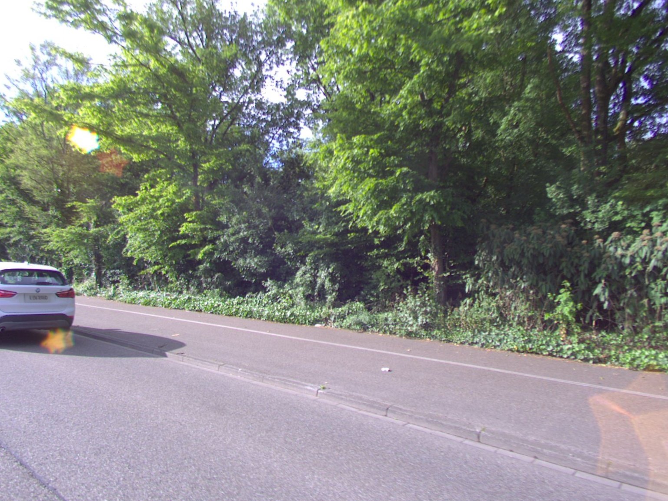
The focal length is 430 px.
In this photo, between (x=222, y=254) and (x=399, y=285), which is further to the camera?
(x=222, y=254)

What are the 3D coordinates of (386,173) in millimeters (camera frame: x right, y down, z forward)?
(1134, -1626, 9555)

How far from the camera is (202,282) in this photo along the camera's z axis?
1731 centimetres

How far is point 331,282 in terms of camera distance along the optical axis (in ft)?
40.8

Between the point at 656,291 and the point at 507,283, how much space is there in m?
2.41

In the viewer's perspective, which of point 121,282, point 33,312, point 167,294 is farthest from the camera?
point 121,282

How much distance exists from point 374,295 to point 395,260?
51.3 inches

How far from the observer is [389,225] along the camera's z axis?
32.5 ft

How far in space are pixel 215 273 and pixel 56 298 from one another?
25.6 feet

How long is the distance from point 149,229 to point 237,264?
3.82 metres

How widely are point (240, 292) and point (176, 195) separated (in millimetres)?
4473

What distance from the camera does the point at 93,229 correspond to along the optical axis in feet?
68.0

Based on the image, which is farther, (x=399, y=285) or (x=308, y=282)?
(x=308, y=282)

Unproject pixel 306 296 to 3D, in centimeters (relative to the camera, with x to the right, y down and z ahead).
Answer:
(-77, 124, 1196)

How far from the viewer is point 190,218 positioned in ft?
54.4

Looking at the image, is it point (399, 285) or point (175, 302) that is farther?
point (175, 302)

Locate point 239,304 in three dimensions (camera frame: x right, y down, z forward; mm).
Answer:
(-2916, 1629, 13176)

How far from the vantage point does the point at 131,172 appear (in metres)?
25.8

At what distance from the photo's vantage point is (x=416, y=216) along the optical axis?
8748 millimetres

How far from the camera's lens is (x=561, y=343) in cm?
805

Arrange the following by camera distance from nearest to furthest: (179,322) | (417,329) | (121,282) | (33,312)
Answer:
(33,312) → (417,329) → (179,322) → (121,282)

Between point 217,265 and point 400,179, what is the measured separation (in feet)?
25.8

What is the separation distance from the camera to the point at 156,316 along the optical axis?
13.2 metres
